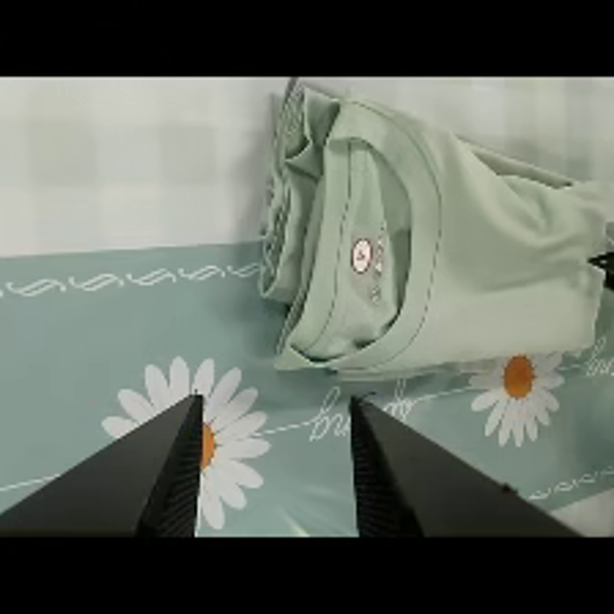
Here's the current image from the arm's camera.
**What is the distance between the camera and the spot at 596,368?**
around 63.6 centimeters

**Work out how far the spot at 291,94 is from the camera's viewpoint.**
around 45.6 centimeters

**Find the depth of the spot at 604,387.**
around 64.4 centimeters

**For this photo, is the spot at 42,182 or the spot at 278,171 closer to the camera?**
the spot at 42,182

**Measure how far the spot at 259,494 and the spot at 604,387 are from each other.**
around 38.4 centimeters

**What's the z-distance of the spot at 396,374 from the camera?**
around 50.6 centimeters

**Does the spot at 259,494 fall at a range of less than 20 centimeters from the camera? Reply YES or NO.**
NO

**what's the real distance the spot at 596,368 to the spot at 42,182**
around 52.5 centimeters

